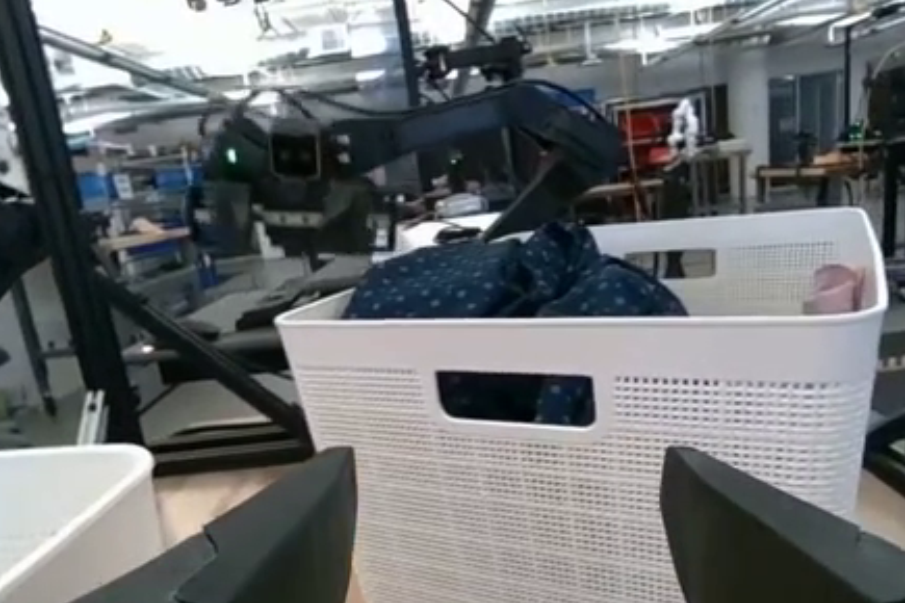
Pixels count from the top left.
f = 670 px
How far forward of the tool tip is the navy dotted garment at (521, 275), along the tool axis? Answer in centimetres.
32.8 centimetres.
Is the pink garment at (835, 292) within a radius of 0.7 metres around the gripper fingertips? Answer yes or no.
Yes.
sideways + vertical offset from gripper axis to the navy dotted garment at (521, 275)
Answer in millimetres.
Right by 39 millimetres, down by 43 millimetres.
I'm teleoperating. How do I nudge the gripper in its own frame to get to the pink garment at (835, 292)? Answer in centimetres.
Right by 22.0 centimetres, down by 4.3 centimetres, forward by 28.6 centimetres.
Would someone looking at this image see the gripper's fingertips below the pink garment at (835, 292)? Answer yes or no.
Yes.
